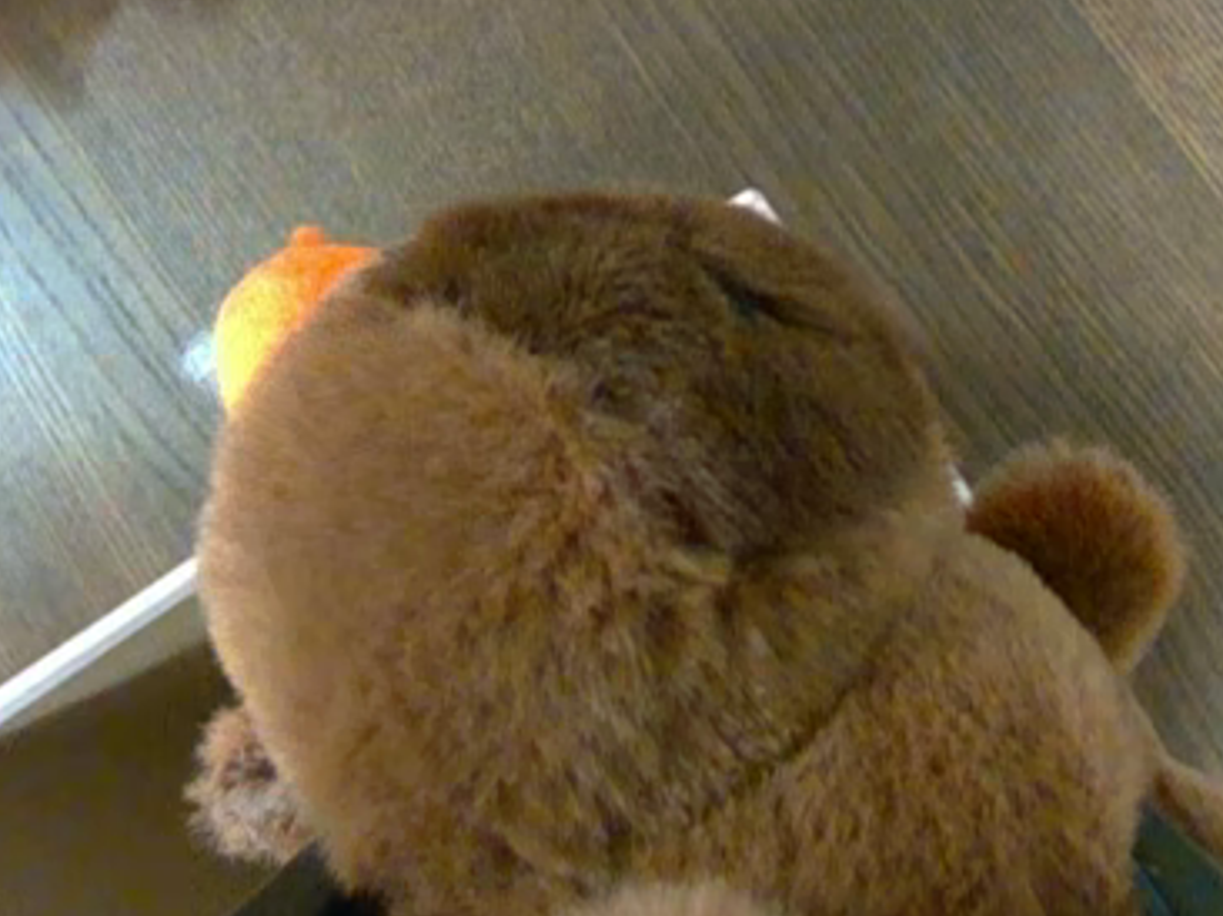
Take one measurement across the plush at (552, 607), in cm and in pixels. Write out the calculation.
True span ≈ 7.7 cm
Edge pixels: (207, 610), (1170, 604)
Apparent span = √((1170 - 207)² + (610 - 604)²) = 963 px
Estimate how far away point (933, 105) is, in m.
0.296
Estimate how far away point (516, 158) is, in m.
0.298
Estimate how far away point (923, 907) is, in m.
0.066
